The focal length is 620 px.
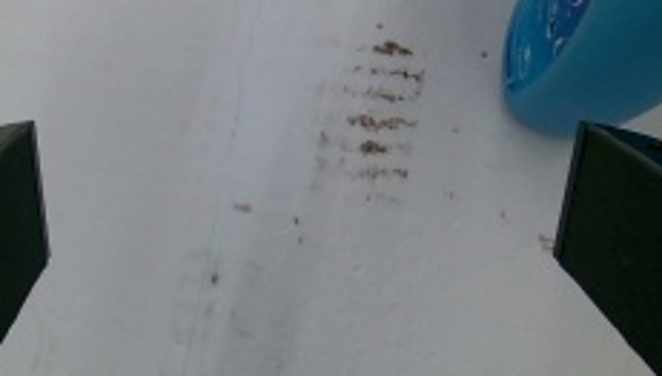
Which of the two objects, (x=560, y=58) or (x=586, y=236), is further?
(x=560, y=58)

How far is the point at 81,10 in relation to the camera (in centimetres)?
27.3

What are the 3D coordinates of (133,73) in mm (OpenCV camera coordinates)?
(-89, -52, 270)

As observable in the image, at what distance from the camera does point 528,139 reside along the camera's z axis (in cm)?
27.3

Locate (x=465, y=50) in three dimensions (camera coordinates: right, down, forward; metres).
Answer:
(0.058, -0.060, 0.278)

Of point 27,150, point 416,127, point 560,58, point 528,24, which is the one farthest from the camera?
point 416,127

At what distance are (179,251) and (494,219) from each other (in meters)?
0.131

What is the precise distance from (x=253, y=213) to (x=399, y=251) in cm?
6.2

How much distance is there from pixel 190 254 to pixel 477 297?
118 millimetres

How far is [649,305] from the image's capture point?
0.308 feet

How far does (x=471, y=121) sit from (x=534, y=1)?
0.054m

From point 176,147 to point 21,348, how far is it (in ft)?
0.348

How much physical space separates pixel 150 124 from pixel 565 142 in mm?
177

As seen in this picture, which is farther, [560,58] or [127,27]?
[127,27]

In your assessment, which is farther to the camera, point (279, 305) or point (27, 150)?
point (279, 305)

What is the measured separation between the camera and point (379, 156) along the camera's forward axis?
0.269m

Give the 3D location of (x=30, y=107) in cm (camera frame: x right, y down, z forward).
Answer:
(-13.6, -3.6, 26.5)

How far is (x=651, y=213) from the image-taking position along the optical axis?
0.303 feet

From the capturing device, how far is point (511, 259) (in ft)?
0.873

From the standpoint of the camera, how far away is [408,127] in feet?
0.892

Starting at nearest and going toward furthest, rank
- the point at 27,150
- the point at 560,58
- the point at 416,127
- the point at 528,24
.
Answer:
the point at 27,150, the point at 560,58, the point at 528,24, the point at 416,127

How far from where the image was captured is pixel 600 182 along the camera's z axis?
10.5 cm

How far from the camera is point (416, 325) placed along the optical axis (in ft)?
0.855
